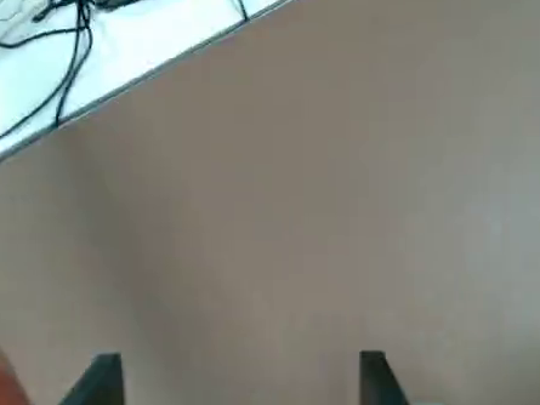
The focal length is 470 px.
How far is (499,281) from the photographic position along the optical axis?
1.806 feet

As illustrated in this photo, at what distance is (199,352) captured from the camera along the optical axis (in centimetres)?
55.4

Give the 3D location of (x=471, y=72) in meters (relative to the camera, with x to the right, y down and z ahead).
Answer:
(0.244, -0.158, 0.563)

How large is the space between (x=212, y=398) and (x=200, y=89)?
368mm

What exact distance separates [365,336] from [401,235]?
0.411ft

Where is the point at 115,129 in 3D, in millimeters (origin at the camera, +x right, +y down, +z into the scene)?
(-187, -89, 569)

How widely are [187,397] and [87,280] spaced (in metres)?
0.18

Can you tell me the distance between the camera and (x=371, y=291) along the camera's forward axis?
0.55m

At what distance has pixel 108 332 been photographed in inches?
21.95

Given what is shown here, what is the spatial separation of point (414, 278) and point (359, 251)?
7.1cm

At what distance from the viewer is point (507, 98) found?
56.1 centimetres

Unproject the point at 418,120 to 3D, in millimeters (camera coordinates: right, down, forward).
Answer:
(178, -99, 562)

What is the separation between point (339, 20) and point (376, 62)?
69mm

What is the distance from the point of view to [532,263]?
551 millimetres

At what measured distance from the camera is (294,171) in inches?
22.13

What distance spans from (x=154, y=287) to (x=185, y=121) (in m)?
0.20

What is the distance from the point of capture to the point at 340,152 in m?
0.56

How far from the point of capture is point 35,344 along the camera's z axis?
1.832 ft
